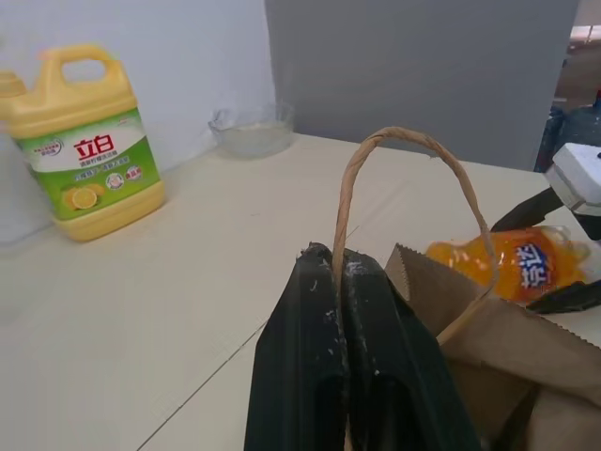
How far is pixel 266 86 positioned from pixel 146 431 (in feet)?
2.43

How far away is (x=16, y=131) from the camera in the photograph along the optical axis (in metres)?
0.42

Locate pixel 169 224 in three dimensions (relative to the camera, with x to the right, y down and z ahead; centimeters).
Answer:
(-18.7, -0.3, 53.2)

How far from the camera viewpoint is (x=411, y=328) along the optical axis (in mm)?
67

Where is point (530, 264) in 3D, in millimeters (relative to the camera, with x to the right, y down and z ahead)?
(189, 31, 302)

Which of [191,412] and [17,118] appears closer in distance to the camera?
[191,412]

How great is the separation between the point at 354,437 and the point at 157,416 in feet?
0.89

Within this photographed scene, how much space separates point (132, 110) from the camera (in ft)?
1.61

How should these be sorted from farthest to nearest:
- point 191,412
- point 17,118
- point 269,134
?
point 269,134, point 17,118, point 191,412

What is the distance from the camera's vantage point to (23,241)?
0.53 m

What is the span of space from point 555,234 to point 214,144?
2.076 feet

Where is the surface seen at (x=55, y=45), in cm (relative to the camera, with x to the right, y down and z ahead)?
(-33.6, -25.0, 50.6)

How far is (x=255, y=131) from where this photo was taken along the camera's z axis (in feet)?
2.22

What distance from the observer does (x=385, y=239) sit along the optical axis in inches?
17.38

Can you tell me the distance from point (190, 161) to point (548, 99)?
63.4cm

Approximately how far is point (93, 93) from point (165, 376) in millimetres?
356

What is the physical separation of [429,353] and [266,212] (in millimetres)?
474

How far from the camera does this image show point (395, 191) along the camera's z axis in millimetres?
534

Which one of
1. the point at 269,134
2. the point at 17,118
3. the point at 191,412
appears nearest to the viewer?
the point at 191,412

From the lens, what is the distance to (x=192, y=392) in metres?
0.30

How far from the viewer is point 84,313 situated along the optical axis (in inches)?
15.27

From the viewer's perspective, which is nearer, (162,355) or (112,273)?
(162,355)

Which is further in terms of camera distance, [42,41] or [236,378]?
[42,41]
